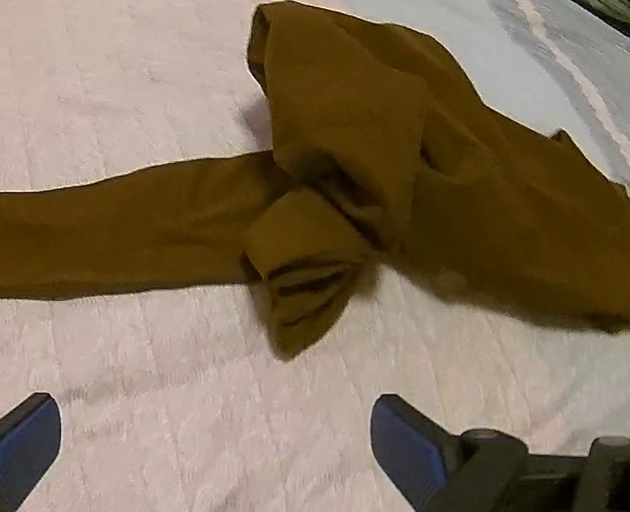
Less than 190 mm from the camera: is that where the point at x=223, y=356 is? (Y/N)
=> N
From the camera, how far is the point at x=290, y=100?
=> Depth: 424 mm.
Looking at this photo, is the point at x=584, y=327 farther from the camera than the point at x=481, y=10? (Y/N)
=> N
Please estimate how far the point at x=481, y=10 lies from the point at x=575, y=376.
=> Estimated: 488 mm.
